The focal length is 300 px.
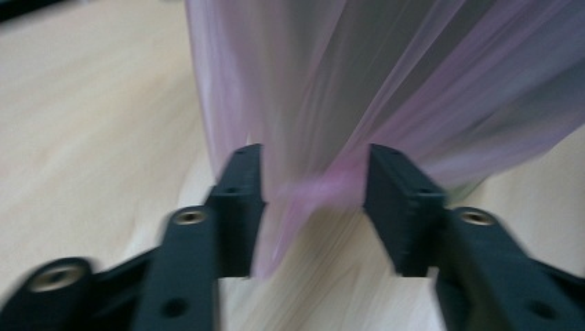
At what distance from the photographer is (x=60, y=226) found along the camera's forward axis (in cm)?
18.1

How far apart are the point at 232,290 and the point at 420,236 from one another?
112 millimetres

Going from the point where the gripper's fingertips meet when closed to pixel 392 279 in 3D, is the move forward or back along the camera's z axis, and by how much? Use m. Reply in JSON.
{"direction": "forward", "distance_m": 0.048}

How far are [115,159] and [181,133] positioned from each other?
1.97 inches

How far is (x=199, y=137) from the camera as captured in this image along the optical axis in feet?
0.76

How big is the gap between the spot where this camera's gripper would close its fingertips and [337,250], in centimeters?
7.3

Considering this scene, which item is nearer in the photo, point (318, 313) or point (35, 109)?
point (318, 313)

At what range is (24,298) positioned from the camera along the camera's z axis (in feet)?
0.17

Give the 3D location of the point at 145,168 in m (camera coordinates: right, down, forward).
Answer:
(-0.104, 0.002, 0.211)

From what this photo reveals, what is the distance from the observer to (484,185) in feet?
0.66

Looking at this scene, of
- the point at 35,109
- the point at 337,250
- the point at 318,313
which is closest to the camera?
the point at 318,313

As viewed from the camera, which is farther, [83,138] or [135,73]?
[135,73]

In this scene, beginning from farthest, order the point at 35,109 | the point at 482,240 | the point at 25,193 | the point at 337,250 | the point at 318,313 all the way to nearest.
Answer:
the point at 35,109 > the point at 25,193 > the point at 337,250 > the point at 318,313 > the point at 482,240

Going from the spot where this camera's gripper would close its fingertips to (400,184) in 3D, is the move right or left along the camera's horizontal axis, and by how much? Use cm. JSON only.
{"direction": "right", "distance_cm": 2.0}

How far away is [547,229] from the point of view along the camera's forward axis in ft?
0.59

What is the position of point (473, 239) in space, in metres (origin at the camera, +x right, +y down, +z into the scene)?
(0.039, 0.016, 0.065)

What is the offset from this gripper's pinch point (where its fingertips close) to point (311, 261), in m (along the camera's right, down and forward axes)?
(0.001, 0.046, 0.054)

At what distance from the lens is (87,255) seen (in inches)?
6.66

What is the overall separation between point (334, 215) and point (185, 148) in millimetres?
120

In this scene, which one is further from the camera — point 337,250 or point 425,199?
point 337,250

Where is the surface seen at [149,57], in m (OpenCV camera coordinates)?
(-0.147, -0.112, 0.307)

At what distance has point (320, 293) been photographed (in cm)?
15.7

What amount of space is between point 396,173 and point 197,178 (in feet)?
0.49

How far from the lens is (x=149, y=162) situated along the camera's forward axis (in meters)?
0.21

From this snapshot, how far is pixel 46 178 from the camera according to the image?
0.672 ft

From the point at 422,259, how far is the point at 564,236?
0.16 m

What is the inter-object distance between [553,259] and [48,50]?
0.47m
